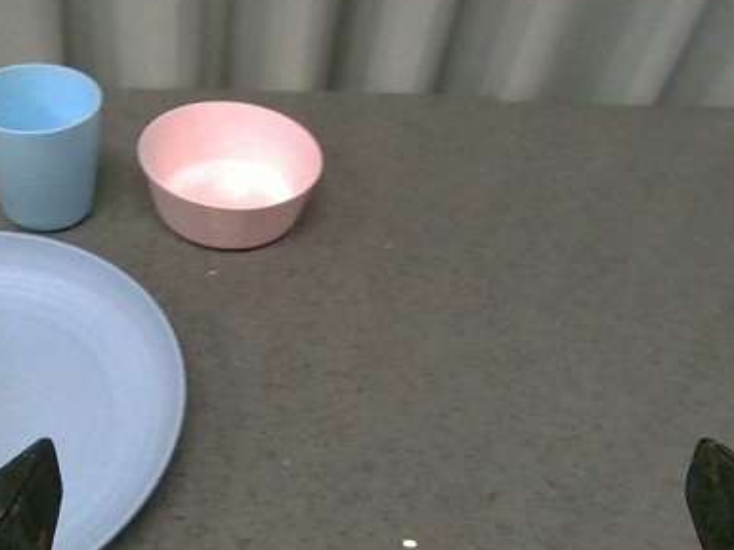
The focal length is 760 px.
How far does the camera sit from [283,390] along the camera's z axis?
0.411 meters

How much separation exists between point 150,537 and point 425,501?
134mm

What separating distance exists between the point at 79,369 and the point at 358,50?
414 mm

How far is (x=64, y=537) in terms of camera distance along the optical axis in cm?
31.6

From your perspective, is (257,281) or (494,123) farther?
(494,123)

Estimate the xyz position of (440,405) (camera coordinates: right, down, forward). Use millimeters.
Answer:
(40, 73, 427)

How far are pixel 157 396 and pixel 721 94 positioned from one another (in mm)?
647

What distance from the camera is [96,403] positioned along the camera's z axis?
1.222ft

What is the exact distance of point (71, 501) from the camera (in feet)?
1.088

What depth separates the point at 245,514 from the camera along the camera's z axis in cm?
35.1

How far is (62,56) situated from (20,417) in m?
0.343

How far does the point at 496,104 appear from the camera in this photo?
0.711 metres

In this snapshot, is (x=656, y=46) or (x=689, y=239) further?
(x=656, y=46)

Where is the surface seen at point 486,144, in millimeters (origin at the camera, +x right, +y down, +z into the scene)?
(99, -110, 654)

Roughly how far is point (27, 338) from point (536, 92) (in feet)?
1.644

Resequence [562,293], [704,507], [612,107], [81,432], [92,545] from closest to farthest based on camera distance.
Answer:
[704,507]
[92,545]
[81,432]
[562,293]
[612,107]

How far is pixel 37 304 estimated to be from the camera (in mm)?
411

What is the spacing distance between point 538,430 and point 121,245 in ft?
0.898

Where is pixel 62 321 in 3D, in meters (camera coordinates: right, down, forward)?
(-0.168, 0.026, 0.406)

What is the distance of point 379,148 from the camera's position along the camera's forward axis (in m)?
0.617

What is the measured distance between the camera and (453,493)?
1.267 feet

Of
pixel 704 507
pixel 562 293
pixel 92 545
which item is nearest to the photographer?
pixel 704 507
